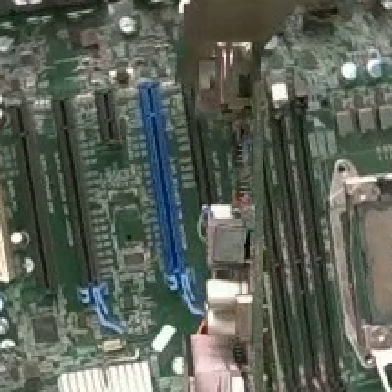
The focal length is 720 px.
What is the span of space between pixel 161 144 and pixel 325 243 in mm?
91

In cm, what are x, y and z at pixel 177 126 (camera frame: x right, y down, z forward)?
(-0.9, -3.2, 33.9)

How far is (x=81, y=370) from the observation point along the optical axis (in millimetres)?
336

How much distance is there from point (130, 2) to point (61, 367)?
0.573 ft

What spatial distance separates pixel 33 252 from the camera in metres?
0.333

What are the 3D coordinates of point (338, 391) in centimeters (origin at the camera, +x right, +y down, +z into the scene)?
(6.7, 9.2, 33.7)

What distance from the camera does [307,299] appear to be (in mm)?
342

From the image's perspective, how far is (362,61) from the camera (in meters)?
0.344

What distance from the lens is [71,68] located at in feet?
1.106

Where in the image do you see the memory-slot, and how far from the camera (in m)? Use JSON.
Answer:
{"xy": [294, 237], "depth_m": 0.338}

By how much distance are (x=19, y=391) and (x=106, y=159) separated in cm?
11.7

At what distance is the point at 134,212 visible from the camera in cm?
33.8

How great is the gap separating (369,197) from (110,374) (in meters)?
0.148

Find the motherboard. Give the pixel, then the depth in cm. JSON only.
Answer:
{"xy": [121, 328], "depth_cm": 33.7}

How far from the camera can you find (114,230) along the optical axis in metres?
0.338

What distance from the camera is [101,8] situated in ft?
1.110
